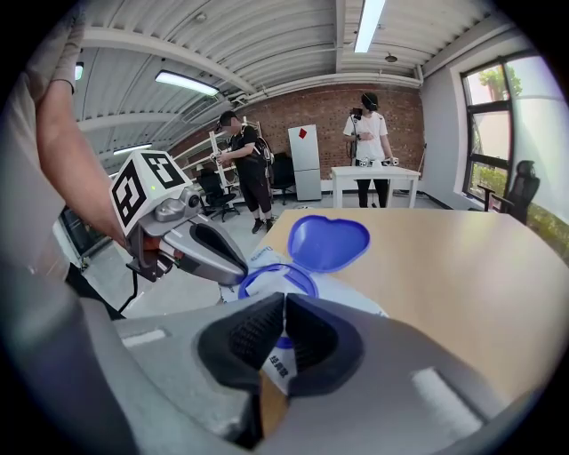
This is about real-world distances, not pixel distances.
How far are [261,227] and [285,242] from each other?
1.883 m

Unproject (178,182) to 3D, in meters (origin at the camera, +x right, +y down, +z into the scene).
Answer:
(-0.139, -0.058, 0.142)

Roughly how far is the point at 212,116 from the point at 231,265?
4469 millimetres

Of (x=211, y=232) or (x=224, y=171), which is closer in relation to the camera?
(x=211, y=232)

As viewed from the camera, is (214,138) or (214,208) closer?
(214,138)

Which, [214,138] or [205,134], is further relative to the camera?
[205,134]

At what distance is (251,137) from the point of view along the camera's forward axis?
4.338 feet

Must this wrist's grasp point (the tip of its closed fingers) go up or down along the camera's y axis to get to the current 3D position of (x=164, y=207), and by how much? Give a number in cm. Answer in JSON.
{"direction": "up", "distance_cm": 7.5}

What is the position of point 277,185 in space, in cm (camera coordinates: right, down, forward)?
(-16.0, -92.1, 286.5)

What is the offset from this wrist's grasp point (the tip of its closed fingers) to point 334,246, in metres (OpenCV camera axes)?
(0.064, -0.030, 0.041)

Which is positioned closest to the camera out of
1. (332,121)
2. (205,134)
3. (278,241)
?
(278,241)

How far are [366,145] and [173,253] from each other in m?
1.856

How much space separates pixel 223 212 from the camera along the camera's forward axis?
288.6 cm

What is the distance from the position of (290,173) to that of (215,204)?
1817mm

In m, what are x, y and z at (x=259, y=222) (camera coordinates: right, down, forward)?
(-0.404, -0.068, 2.053)

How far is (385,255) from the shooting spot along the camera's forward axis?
18.6 centimetres

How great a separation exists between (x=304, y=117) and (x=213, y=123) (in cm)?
263.7

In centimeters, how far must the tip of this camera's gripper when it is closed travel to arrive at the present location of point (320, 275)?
4.9

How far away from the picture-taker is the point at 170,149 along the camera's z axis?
383.0 centimetres

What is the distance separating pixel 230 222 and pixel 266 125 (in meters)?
2.488

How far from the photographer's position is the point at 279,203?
120.53 inches

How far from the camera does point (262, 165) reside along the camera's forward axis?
1563mm

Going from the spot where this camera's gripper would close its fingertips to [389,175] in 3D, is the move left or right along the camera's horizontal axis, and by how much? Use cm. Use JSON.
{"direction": "right", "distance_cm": 93.6}

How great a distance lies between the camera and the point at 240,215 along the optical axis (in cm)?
279.4

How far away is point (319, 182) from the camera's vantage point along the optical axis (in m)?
2.610

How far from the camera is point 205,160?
3174 millimetres

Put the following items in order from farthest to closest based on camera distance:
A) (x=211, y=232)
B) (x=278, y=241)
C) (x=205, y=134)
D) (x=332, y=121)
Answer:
1. (x=205, y=134)
2. (x=332, y=121)
3. (x=278, y=241)
4. (x=211, y=232)
